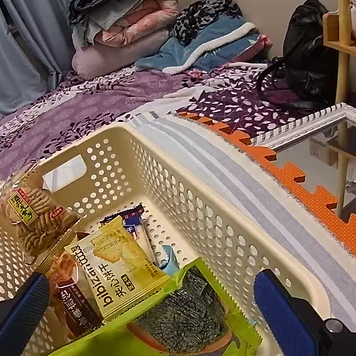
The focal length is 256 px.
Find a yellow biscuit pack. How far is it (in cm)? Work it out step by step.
Position in the image: (111, 263)
Edges: (88, 282), (143, 251)
Size in pixels = sqrt((143 - 88)^2 + (282 - 251)^2) = 63 px
Physical size ≈ 4.7 cm
Depth = focal length * physical size / size in pixels = 256 * 4.7 / 63 = 19.1 cm
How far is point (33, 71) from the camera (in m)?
1.24
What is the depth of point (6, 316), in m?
0.07
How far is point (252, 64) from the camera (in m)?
0.86
